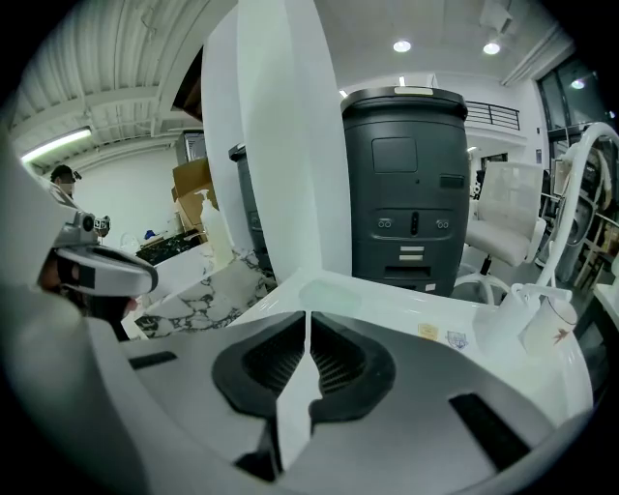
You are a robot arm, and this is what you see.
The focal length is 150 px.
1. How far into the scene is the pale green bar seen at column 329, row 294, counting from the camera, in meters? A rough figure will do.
Approximately 0.31 m.
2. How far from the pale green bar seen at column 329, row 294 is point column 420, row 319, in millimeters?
Approximately 188 mm.
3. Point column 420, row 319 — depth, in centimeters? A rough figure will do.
Approximately 21 cm.
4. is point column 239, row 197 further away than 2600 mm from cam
Nope.
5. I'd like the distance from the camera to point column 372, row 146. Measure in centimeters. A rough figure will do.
Approximately 44 cm.
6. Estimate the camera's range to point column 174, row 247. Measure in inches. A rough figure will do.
Approximately 35 in.
